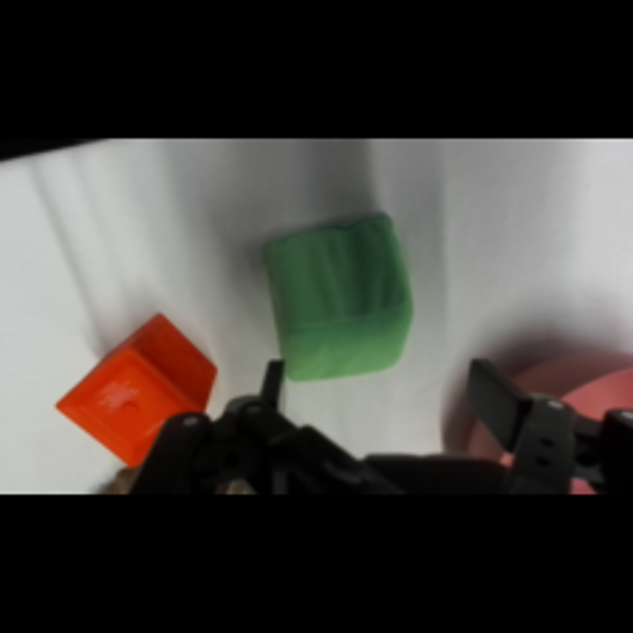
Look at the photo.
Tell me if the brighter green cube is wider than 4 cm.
Yes
